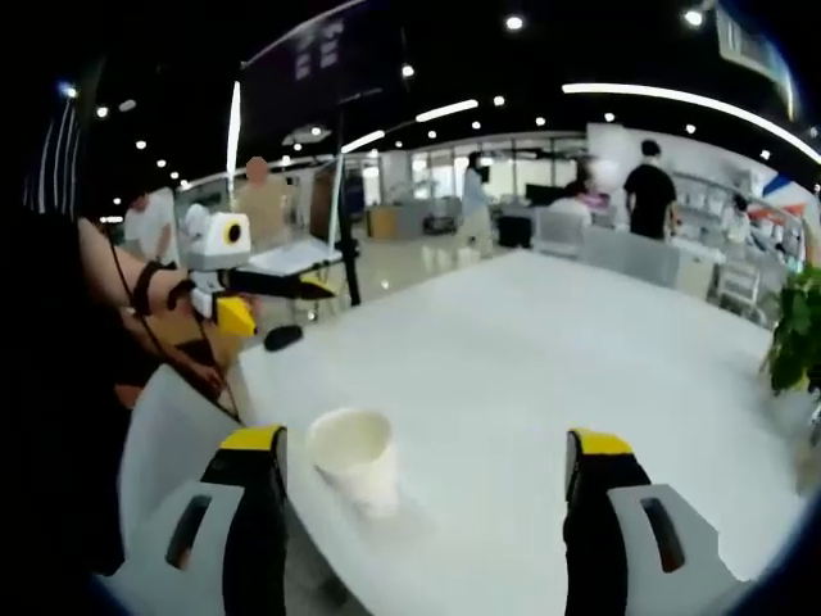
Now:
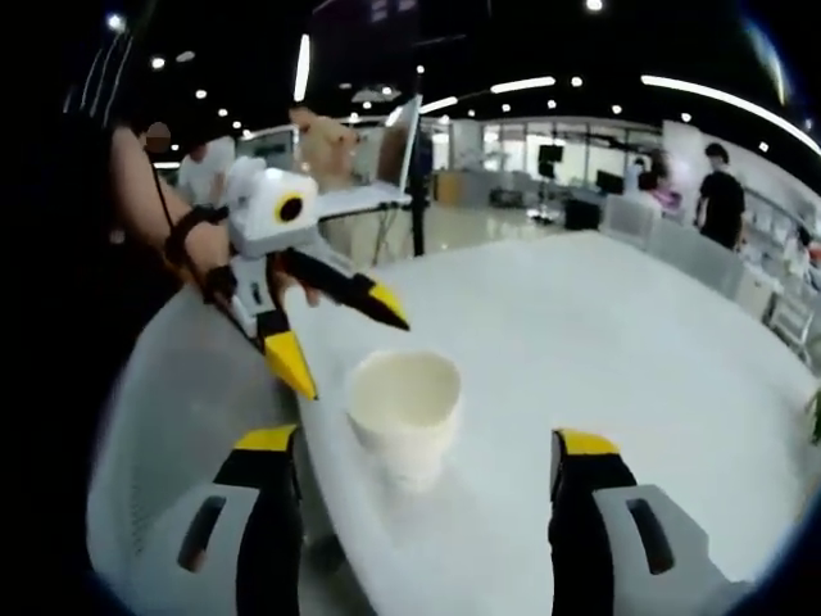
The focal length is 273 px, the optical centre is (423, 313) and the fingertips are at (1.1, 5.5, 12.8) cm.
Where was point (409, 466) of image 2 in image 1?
[370, 496]
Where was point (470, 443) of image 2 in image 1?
[419, 473]
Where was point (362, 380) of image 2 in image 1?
[319, 436]
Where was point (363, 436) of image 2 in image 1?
[328, 478]
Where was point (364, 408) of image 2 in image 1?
[325, 457]
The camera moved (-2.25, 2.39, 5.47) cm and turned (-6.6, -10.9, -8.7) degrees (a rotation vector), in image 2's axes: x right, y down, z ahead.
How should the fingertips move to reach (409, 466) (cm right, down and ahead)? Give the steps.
Same point in image 1: (370, 496)
Lens distortion: too large to triangulate
Depth ≈ 15.2 cm
Right of the camera ≈ -0.9 cm
Down from the camera ≈ 9.6 cm
Offset = (right, down, depth) - fingertips = (-0.9, 9.6, 15.2) - (1.1, 5.5, 12.8) = (-2.0, 4.1, 2.4) cm
Between the fingers? no
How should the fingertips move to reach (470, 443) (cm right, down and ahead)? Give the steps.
Same point in image 1: (419, 473)
Lens distortion: too large to triangulate
Depth ≈ 23.4 cm
Right of the camera ≈ 4.4 cm
Down from the camera ≈ 12.3 cm
Offset = (right, down, depth) - fingertips = (4.4, 12.3, 23.4) - (1.1, 5.5, 12.8) = (3.3, 6.8, 10.6) cm
Between the fingers? no
